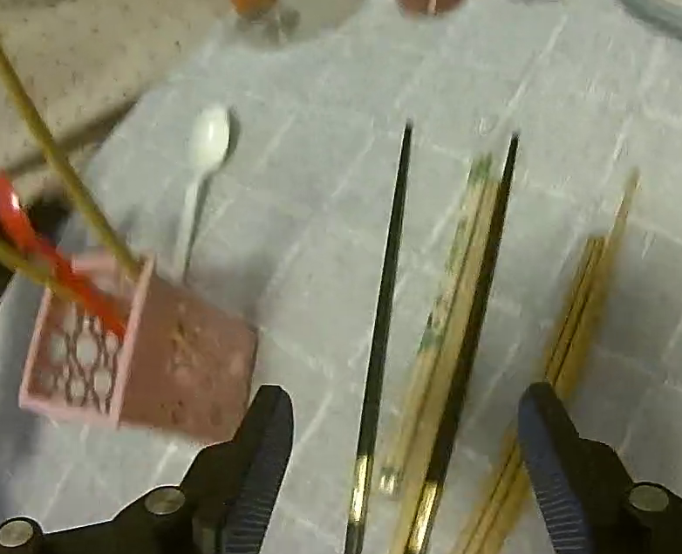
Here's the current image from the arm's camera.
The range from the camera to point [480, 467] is 23.2 centimetres.
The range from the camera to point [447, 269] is 27.4 centimetres.
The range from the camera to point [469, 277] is 26.8 centimetres.
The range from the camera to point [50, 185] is 69.1 centimetres.
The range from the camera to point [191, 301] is 25.0 centimetres.
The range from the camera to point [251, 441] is 10.0 centimetres.
